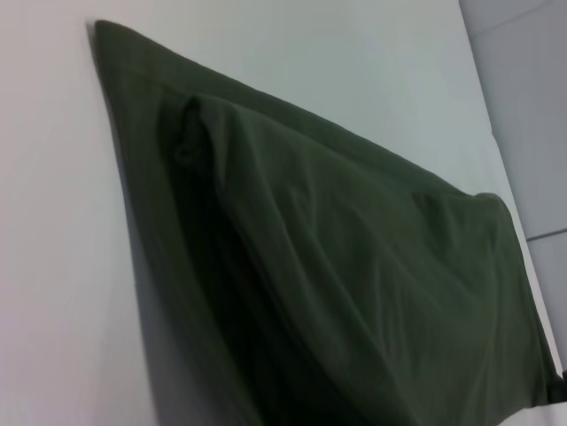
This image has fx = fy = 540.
- In this image, is the table at (53, 223) over 9 centimetres away from the camera?
- Yes
- In this image, is the spot at pixel (438, 121) over 30 centimetres away from the camera?
- Yes
- In this image, is the spot at pixel (67, 327) over 30 centimetres away from the camera?
- No
- In this image, is the spot at pixel (137, 232) over 10 centimetres away from the camera?
- Yes
- In this image, is the spot at pixel (147, 396) over 9 centimetres away from the camera?
- Yes
- In this image, is the spot at pixel (237, 269) over 9 centimetres away from the camera?
- Yes
